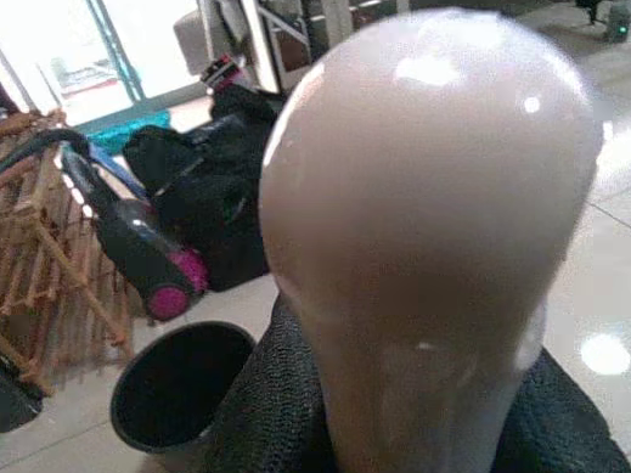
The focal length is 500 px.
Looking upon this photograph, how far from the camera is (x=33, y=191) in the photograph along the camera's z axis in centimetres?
99.8

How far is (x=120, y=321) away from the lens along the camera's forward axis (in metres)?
1.234

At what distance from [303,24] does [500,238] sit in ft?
4.373

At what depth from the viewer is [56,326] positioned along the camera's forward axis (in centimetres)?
130.7

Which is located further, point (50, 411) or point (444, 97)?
point (50, 411)

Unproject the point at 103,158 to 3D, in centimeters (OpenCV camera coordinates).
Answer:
(-51.1, -18.7, 124.4)

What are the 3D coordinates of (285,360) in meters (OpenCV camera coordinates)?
(-0.004, 0.016, 0.063)

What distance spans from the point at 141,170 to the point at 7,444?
0.657m

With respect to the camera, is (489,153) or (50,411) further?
(50,411)

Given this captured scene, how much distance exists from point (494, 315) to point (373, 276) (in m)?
0.014

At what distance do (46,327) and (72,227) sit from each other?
0.277m

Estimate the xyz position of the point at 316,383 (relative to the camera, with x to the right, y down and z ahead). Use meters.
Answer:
(0.000, 0.018, 0.059)

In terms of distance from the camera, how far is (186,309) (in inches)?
49.58

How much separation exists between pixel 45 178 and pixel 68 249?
0.569 ft

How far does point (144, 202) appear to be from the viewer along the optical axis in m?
1.199

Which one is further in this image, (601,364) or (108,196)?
(108,196)

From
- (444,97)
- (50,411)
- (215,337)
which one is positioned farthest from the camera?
(50,411)

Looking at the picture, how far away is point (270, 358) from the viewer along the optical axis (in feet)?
0.214

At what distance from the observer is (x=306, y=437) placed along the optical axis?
0.056 metres

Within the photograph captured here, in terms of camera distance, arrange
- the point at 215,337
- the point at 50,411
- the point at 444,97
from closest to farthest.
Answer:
the point at 444,97, the point at 215,337, the point at 50,411

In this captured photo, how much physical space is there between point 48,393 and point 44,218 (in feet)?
1.435

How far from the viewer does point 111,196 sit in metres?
1.161

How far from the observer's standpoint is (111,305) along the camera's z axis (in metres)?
1.272
